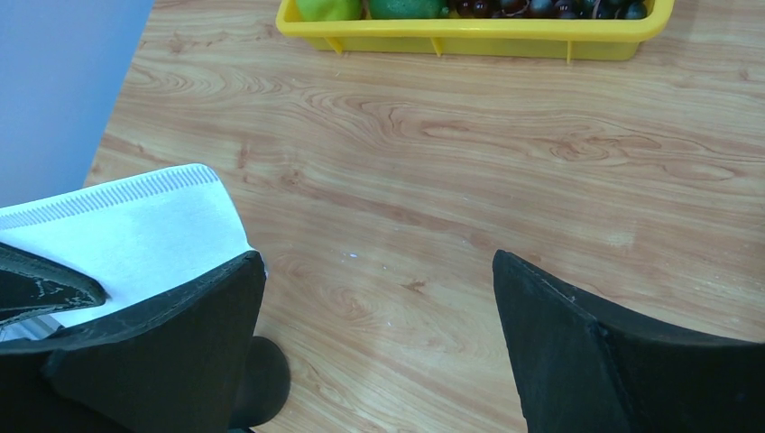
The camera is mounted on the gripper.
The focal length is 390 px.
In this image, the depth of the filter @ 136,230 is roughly 14.0 cm.
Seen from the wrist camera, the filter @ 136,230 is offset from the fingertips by 8.2 cm to the left.
